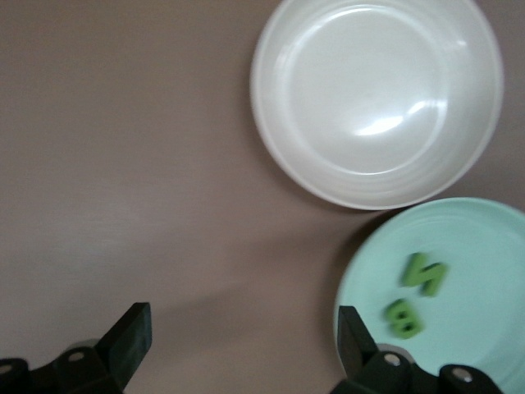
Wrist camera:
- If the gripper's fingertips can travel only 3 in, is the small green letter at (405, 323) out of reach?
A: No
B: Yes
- B: Yes
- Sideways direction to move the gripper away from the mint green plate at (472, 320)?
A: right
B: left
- B: left
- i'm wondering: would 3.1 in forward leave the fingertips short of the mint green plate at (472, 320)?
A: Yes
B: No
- A: Yes
